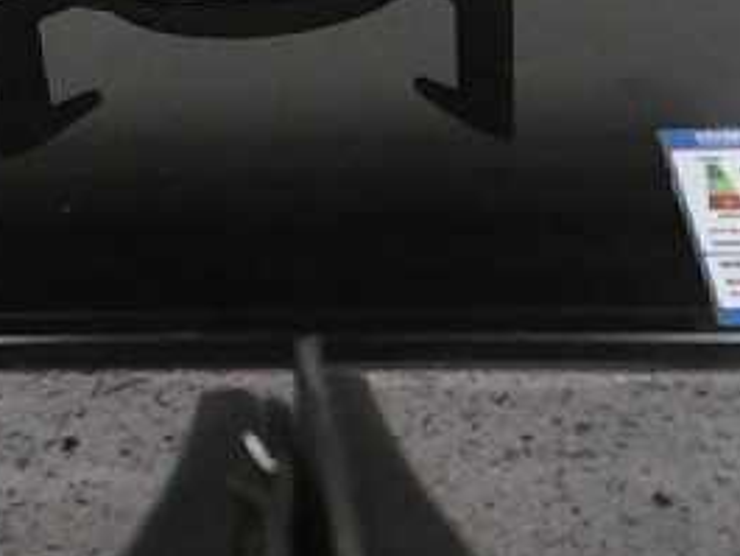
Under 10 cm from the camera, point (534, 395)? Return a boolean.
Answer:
False
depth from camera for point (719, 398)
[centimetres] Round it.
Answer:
23 cm
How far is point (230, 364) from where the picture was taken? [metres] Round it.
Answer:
0.24 m
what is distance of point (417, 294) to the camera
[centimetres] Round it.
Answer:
24 cm
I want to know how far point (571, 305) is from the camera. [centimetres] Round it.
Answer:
24 cm
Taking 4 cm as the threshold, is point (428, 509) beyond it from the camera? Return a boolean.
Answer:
True
